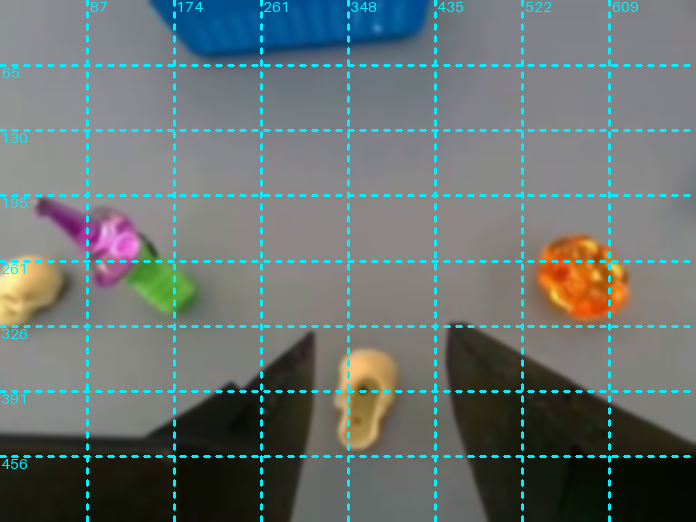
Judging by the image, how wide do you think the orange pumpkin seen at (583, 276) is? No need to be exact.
2 centimetres
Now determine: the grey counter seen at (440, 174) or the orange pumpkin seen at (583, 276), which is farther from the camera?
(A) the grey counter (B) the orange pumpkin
(A) the grey counter
